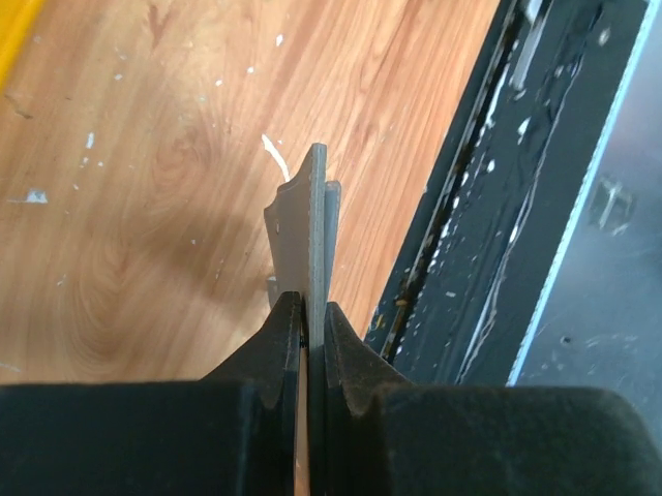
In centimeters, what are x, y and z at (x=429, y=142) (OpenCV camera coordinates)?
(7.1, -7.7, 32.5)

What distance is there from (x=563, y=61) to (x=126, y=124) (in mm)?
334

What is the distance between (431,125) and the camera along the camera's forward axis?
1.063ft

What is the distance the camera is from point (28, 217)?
232 mm

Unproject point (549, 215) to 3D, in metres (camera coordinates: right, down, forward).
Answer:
(0.183, -0.027, 0.379)

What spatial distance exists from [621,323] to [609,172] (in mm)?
149

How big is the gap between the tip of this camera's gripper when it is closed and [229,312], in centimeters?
14.8

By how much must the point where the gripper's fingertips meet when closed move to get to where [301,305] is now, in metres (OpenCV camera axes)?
(-0.004, -0.003, -0.016)

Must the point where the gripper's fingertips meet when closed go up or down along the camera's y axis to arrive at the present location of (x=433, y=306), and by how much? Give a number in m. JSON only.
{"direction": "down", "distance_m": 0.025}

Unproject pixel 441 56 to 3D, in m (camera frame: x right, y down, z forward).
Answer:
(0.078, -0.136, 0.319)

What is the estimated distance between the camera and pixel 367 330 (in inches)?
12.87

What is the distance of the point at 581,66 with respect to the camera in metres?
0.37

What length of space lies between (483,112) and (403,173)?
0.09 metres

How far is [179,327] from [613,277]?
0.39 m

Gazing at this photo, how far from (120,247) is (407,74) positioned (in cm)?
21.8

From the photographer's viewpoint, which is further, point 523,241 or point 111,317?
point 523,241

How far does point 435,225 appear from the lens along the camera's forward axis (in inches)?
13.44

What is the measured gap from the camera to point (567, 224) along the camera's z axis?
389 millimetres

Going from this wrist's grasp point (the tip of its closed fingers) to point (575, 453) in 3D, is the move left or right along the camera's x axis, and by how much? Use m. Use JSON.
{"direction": "right", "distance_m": 0.023}

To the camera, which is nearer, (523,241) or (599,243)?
(523,241)

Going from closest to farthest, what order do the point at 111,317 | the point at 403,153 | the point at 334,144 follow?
the point at 111,317, the point at 334,144, the point at 403,153

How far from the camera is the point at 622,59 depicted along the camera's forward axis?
38.7cm

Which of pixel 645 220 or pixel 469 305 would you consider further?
pixel 645 220

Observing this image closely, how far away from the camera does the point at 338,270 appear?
31.0 cm

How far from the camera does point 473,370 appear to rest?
36.7cm

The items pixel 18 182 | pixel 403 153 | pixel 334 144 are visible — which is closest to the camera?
pixel 18 182

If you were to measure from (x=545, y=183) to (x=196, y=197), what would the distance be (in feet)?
0.92
